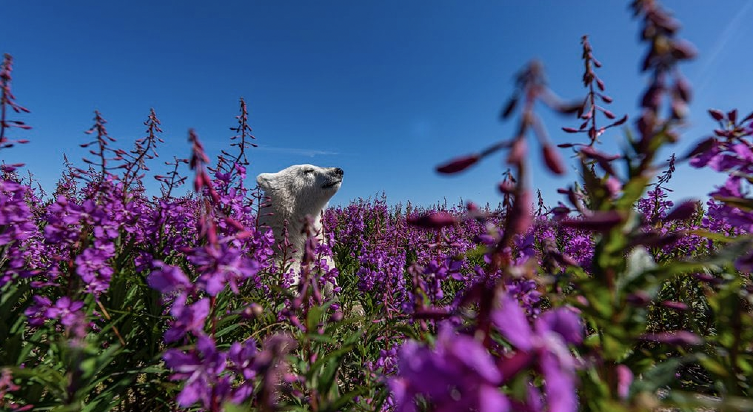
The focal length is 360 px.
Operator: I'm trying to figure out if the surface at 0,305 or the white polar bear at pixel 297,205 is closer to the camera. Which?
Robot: The surface at 0,305.
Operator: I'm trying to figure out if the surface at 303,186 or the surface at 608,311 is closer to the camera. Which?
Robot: The surface at 608,311.
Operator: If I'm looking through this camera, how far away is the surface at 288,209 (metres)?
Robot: Approx. 1.56 m.
